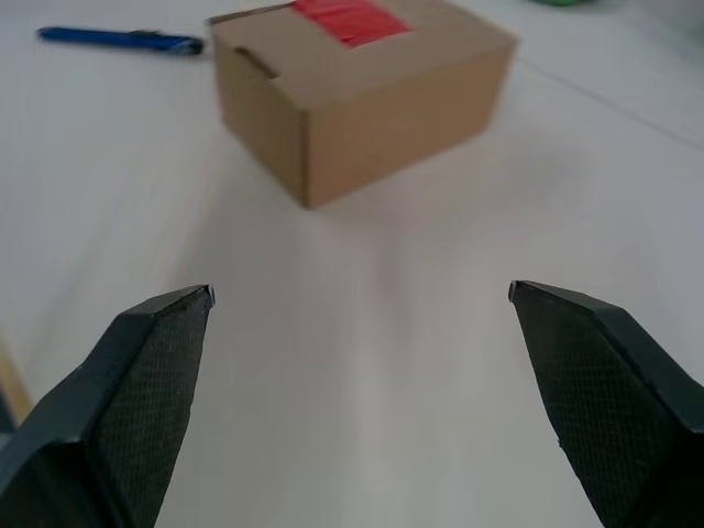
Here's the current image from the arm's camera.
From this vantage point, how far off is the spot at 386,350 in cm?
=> 17.4 cm
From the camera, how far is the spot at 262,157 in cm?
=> 24.0 cm
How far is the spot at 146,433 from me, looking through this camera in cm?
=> 6.6 cm
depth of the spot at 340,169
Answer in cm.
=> 22.1 cm
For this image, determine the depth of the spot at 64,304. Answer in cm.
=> 17.9 cm
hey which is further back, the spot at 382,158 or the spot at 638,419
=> The spot at 382,158
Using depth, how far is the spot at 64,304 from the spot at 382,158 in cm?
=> 16.8 cm
